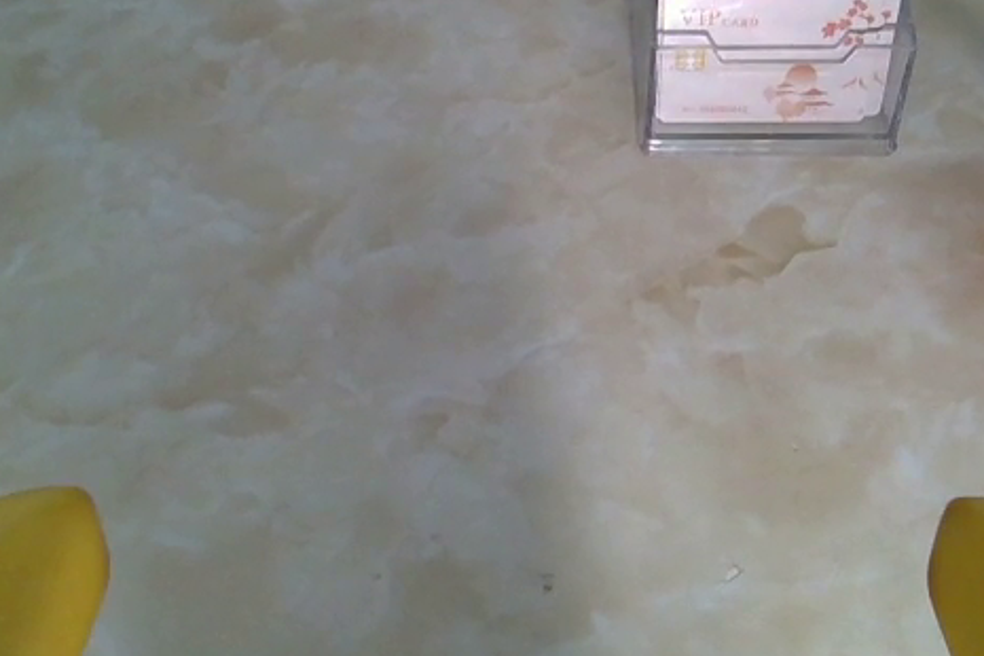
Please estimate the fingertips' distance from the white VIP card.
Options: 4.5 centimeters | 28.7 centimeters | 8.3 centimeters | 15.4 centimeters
28.7 centimeters

